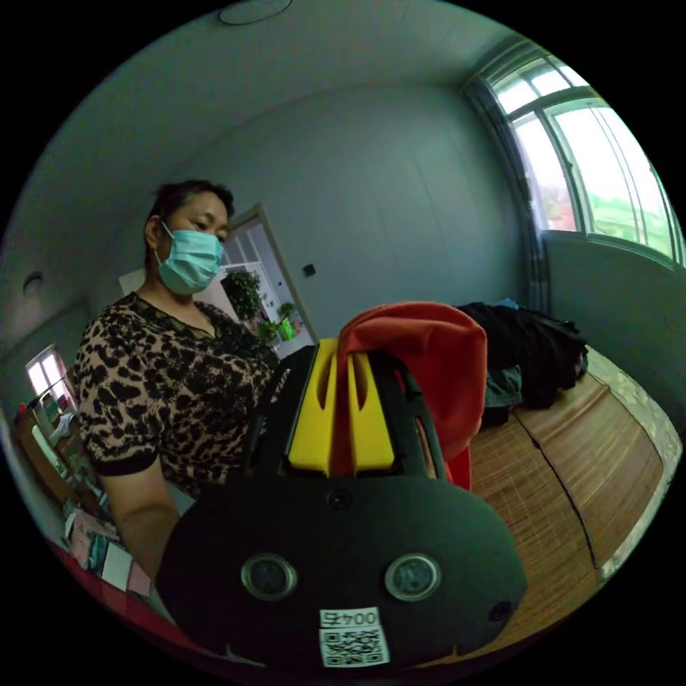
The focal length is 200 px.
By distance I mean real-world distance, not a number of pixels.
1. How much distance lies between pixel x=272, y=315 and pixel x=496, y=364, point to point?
407 cm
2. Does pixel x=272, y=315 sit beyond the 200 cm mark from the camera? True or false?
True
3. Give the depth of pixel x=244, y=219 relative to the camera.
136 cm
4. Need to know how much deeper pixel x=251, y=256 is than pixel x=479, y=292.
215 cm
